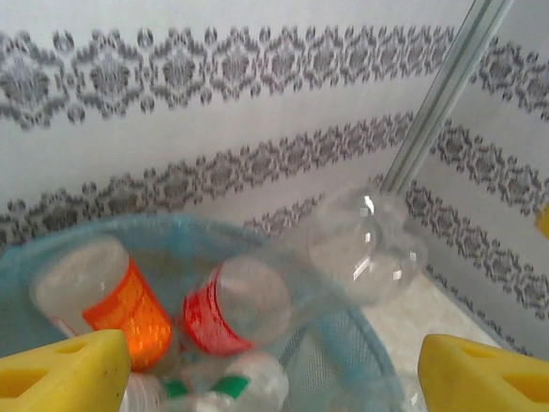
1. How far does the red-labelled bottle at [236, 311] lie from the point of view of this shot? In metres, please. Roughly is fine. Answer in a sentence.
I'd say 0.24 meters.
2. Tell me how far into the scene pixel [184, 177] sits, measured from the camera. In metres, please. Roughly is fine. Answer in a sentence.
Pixel [184, 177] sits about 0.41 meters away.
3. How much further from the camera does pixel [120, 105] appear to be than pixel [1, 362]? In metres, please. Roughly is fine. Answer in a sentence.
Pixel [120, 105] is farther by 0.24 meters.
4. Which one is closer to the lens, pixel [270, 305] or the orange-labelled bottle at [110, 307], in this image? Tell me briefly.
The orange-labelled bottle at [110, 307].
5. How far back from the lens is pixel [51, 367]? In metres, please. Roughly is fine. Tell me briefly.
About 0.07 meters.
